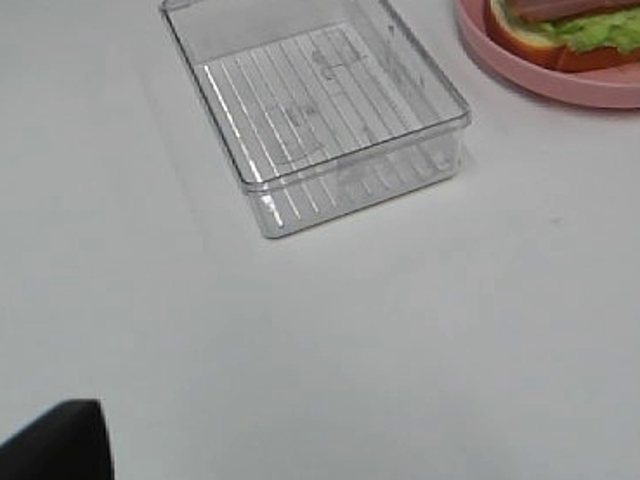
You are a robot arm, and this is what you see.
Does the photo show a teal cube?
No.
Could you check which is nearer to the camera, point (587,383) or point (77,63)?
Point (587,383) is the nearer one.
